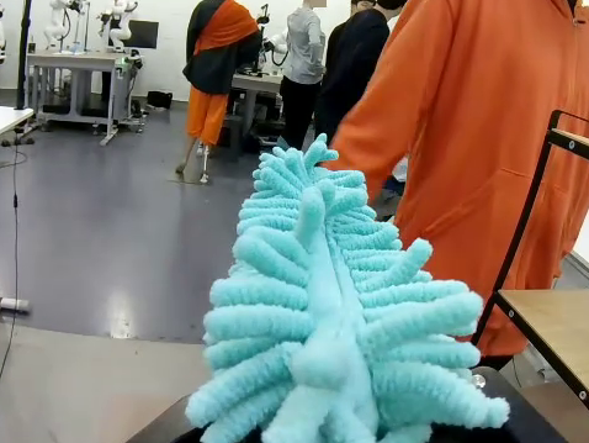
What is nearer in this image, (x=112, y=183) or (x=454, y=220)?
(x=454, y=220)

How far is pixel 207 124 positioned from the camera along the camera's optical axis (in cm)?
342.2

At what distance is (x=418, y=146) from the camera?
0.701 m

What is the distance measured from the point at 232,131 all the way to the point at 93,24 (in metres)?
2.649

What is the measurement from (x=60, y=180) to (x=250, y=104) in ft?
6.645

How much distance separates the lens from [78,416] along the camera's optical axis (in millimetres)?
1352

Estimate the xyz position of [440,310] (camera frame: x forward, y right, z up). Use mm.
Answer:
(86, 29, -18)

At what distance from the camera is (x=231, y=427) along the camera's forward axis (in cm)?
7.8

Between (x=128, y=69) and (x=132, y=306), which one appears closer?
(x=132, y=306)

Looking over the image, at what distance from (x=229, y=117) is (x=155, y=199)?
5.087 feet

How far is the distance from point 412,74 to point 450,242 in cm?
27.5

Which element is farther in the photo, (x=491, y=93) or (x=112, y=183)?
(x=112, y=183)

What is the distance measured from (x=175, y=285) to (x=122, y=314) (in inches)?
14.47

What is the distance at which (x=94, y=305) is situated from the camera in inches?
76.80

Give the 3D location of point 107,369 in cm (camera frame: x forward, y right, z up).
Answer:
(159.8, -73.6, -59.1)

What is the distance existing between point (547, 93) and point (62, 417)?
1.671 metres

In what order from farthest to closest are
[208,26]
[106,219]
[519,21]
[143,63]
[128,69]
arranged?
[143,63] → [128,69] → [208,26] → [106,219] → [519,21]

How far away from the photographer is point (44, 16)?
16.280 feet

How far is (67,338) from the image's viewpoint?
1.692 meters

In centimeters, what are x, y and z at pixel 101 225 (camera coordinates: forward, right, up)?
(266.4, -122.8, -3.0)

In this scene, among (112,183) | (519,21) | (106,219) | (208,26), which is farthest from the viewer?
(112,183)

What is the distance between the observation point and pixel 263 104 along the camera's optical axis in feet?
15.774

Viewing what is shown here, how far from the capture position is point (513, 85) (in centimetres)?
58.6
